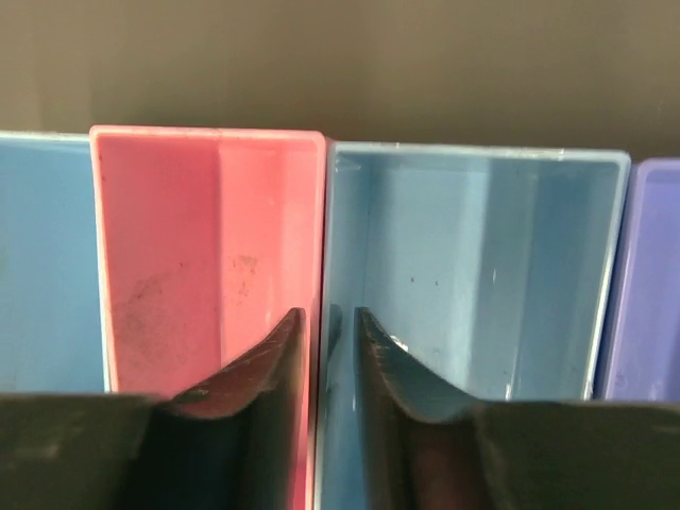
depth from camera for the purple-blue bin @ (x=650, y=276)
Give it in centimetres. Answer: 15.7 centimeters
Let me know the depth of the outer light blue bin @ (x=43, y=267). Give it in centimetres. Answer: 19.1 centimeters
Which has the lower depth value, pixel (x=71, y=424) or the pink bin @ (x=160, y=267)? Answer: pixel (x=71, y=424)
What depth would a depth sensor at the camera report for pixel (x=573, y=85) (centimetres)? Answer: 15.7 centimeters
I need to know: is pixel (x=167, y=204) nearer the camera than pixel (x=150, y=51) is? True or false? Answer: true
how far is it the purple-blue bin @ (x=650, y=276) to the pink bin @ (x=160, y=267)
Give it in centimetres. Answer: 18.9 centimeters
